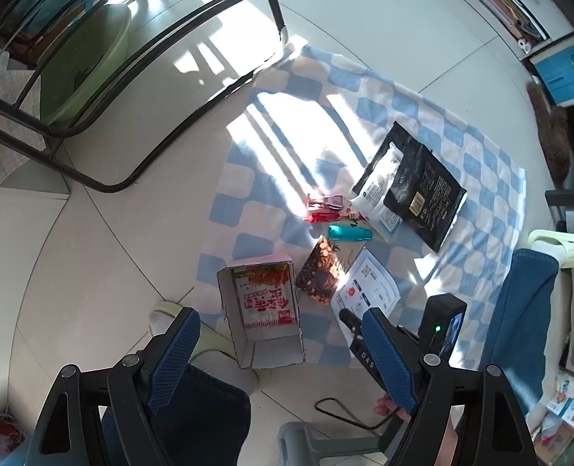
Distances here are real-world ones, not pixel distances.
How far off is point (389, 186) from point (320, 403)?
45.7 centimetres

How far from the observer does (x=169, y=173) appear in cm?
40.8

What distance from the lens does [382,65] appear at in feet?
1.360

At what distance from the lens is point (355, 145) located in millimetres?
416

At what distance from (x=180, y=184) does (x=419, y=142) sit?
1.519ft

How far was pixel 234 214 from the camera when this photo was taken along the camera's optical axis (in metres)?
0.413

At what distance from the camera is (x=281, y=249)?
41.6 centimetres

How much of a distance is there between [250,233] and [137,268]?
9.19 inches

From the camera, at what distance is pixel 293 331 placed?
0.420 meters

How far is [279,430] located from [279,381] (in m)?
0.153

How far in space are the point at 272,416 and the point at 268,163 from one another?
513mm

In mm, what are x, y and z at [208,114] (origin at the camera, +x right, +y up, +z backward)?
(-145, 223, -408)

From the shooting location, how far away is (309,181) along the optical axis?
41.5 cm

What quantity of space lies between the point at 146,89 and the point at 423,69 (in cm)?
62.3

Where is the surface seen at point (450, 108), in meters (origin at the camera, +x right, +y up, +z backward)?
(0.376, 0.289, -0.423)

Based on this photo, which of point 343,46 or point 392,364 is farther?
point 343,46

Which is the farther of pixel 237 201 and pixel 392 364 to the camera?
pixel 237 201

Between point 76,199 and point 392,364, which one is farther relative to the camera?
point 76,199

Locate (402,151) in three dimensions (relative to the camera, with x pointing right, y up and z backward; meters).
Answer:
(0.219, 0.156, -0.417)

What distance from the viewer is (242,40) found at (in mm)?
405

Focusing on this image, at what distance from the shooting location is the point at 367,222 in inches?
16.45
